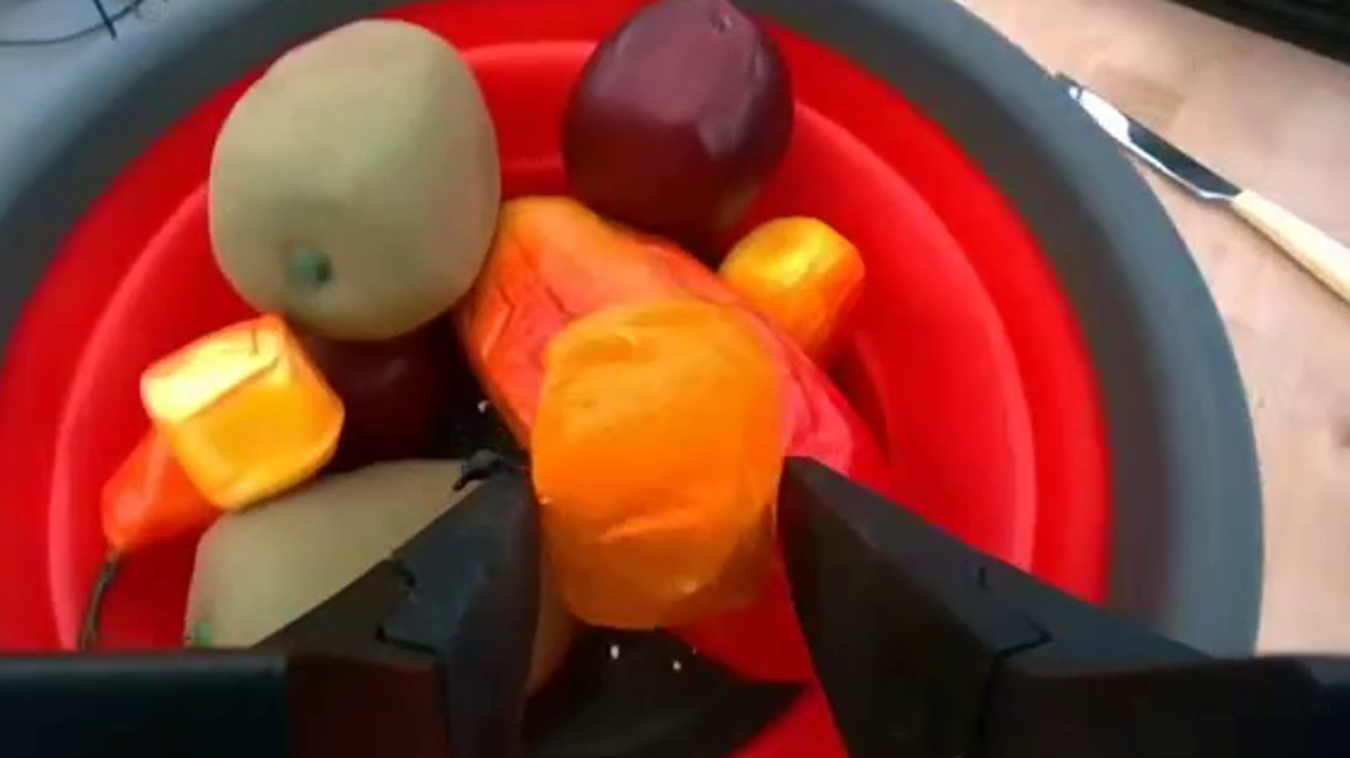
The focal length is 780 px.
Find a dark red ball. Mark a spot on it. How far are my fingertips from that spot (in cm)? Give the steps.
Where the fingertips would meet: pixel (656, 484), depth ≈ 11.0 cm
Dark red ball: pixel (677, 112), depth ≈ 13.9 cm
Forward = object depth − fingertip depth = 13.9 − 11.0 = 2.9 cm
Right of the fingertips ≈ 0.7 cm
Down from the fingertips ≈ -6.1 cm
Total distance = √(forward² + right² + down²) = √(2.9² + 0.7² + (-6.1)²) = 6.8 cm
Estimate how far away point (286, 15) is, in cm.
15.8
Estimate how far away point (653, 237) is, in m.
0.152
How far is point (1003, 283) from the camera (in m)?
0.138
